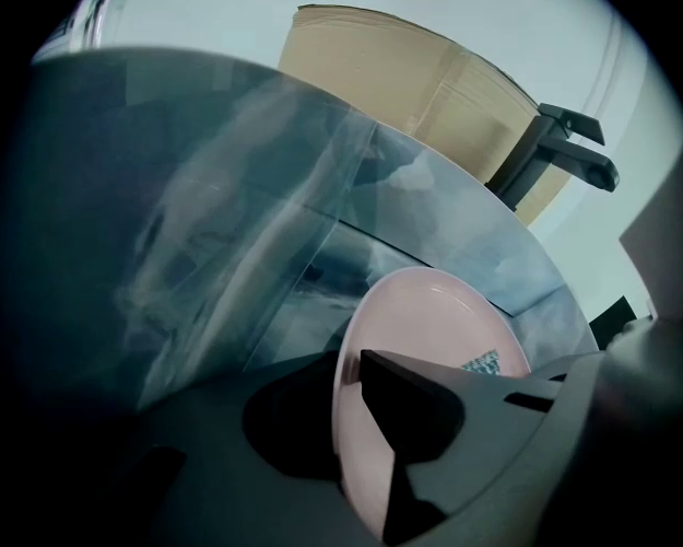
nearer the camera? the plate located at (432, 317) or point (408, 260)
The plate located at (432, 317).
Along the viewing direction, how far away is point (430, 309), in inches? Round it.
6 in.
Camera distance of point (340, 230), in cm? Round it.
21 cm.
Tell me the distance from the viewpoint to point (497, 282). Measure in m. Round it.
0.20 m.
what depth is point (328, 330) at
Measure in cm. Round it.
12 cm.
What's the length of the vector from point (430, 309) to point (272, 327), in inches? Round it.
6 in.
